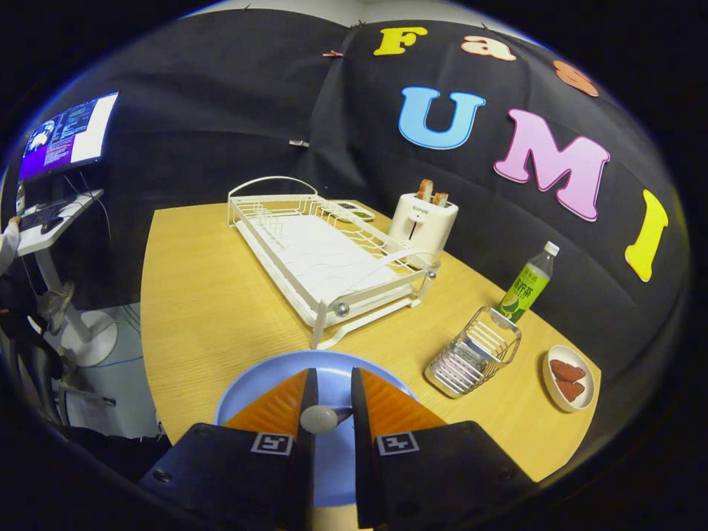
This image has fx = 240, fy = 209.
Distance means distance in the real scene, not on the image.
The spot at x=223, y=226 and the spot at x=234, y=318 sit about 344 mm from each other.
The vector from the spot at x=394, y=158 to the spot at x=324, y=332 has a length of 762 mm.
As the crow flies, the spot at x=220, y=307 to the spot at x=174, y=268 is 149 mm.
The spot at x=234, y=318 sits 281 mm from the camera.
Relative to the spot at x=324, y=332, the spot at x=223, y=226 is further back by 213 mm.
